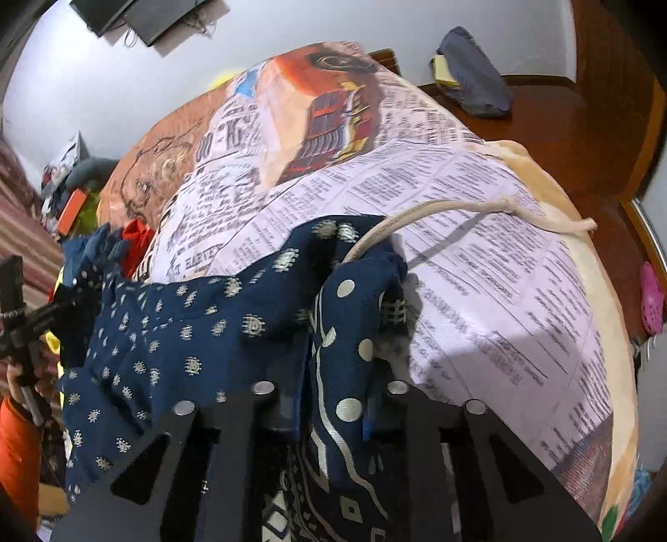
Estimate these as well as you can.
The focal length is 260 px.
Relative to the camera, the surface at (141, 203) sits at a depth of 46 cm.
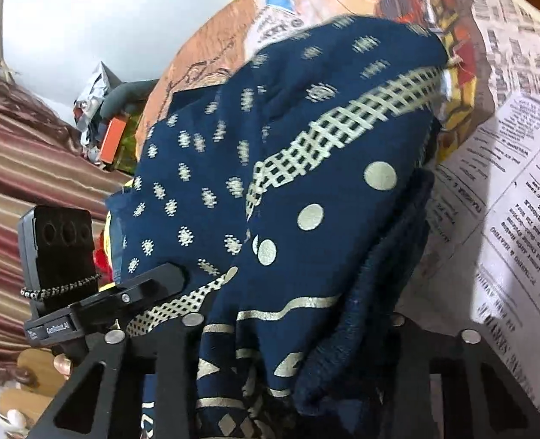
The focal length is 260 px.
Relative to the camera, the surface at (107, 254) sits at a depth of 68 cm.
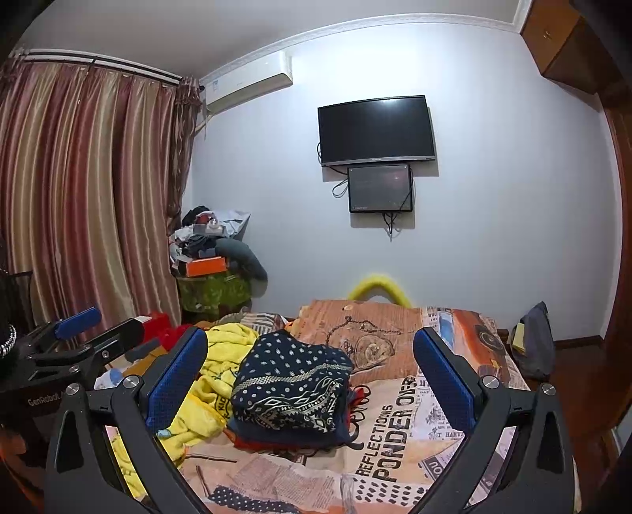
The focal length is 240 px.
Relative to the camera, the surface at (216, 301) sits at a depth of 161 cm.
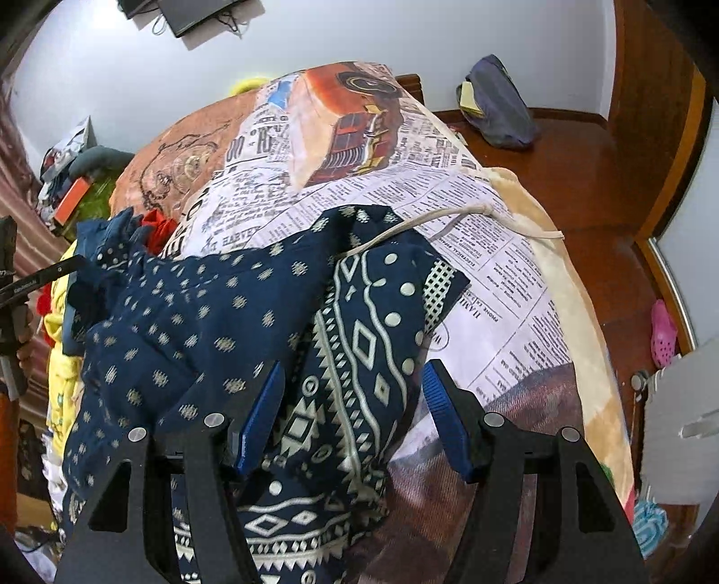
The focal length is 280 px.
Relative to the camera, the surface at (150, 128) sits at a depth of 107 cm.
